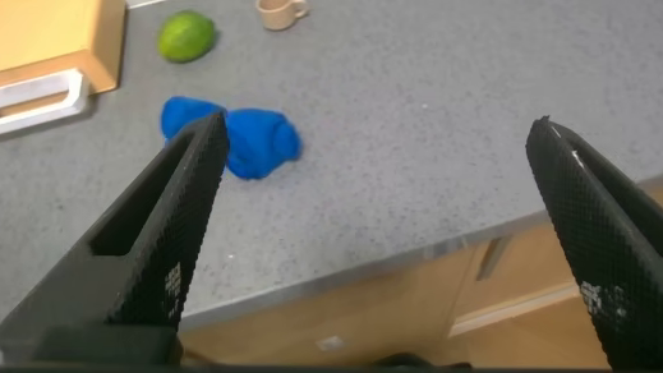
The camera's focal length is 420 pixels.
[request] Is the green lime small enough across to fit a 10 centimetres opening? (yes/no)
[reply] Yes
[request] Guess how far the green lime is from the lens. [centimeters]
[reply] 58.3 centimetres.
